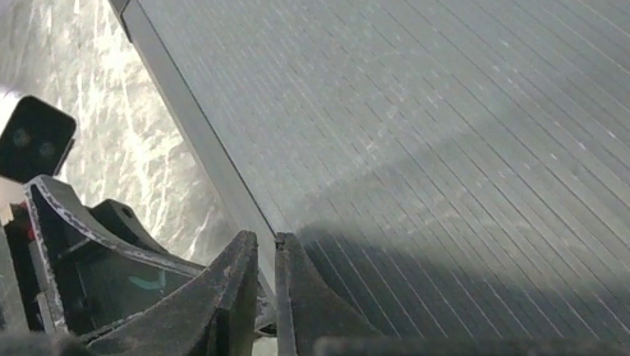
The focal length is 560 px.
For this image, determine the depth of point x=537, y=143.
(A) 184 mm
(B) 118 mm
B
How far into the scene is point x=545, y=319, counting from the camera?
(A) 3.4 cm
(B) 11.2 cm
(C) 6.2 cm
B
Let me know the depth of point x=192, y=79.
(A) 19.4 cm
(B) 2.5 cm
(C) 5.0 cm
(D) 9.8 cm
A
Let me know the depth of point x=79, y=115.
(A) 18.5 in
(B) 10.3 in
A
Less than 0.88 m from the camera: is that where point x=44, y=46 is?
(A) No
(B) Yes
B
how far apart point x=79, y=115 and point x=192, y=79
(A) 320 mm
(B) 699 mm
A
